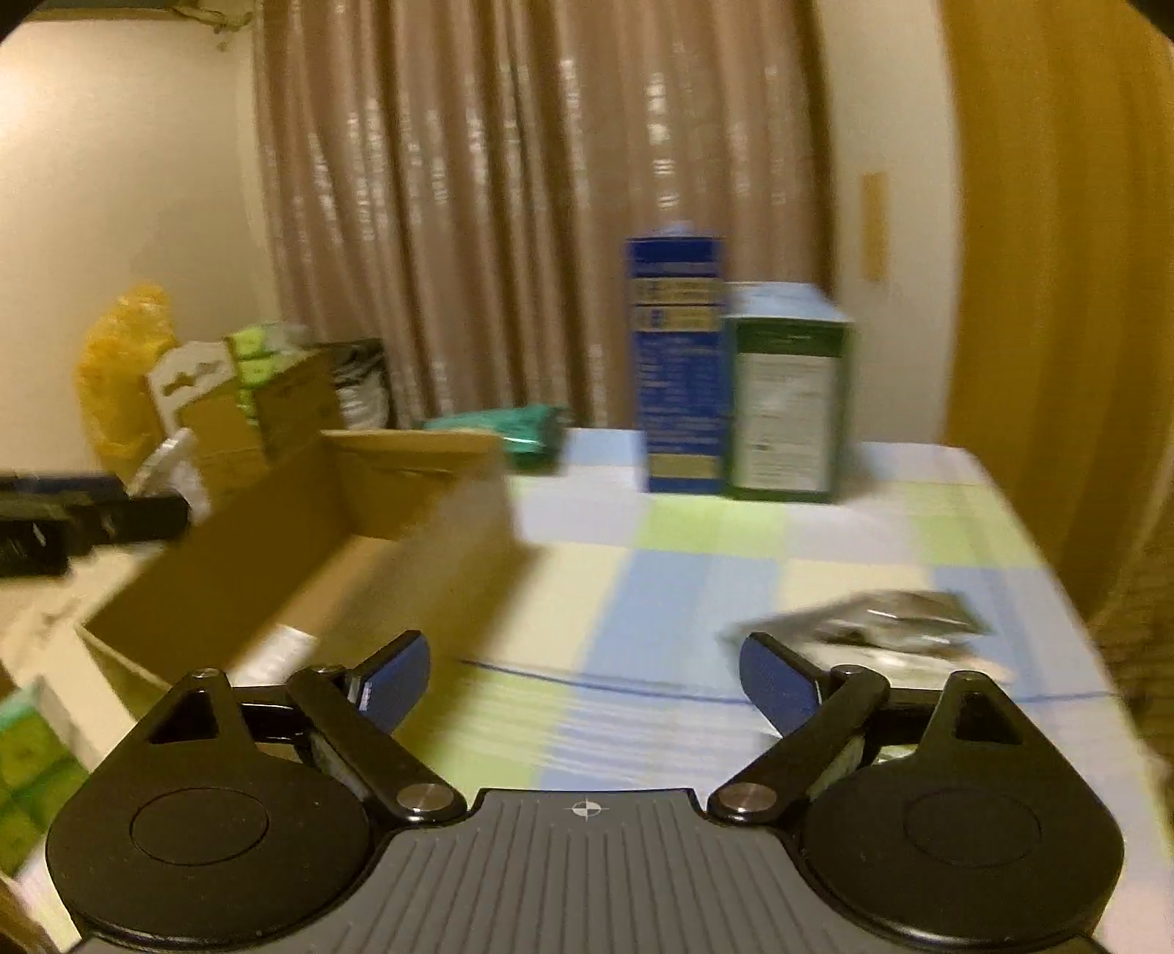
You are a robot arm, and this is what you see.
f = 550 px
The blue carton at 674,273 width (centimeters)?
9.0

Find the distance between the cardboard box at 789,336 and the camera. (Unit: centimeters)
47.8

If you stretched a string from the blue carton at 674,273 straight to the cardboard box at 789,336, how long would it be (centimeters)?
12.4

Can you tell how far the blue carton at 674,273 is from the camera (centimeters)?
48.1

